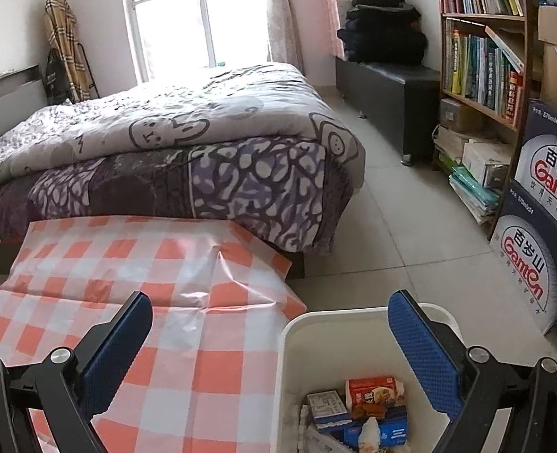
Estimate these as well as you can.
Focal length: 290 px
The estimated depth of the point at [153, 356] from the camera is 316 mm.
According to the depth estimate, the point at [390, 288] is 688 mm from the camera.
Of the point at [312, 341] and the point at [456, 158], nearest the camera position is the point at [312, 341].
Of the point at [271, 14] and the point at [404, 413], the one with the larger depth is the point at [271, 14].
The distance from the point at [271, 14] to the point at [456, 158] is 1846 mm.
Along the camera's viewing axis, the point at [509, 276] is 632 mm out.
